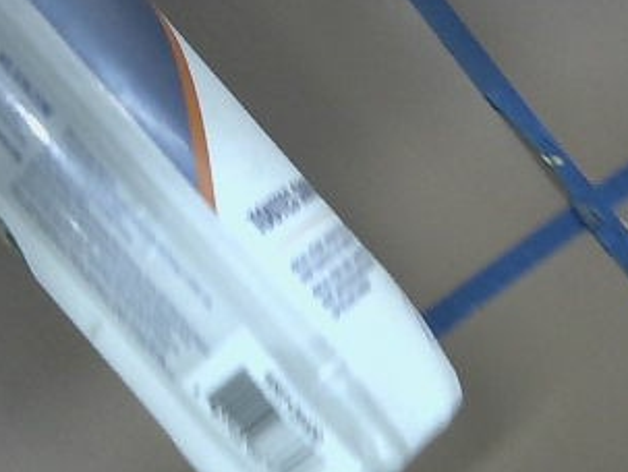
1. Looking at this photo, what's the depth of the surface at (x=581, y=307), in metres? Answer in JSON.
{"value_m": 0.31}
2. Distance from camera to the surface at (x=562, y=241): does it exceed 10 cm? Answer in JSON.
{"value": true}
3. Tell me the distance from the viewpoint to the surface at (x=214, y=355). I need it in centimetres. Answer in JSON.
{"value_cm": 23}
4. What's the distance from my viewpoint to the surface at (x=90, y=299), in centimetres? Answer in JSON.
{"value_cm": 24}
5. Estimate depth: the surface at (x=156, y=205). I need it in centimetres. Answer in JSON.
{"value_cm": 23}
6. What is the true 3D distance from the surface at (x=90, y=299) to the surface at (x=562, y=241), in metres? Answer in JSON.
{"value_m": 0.16}
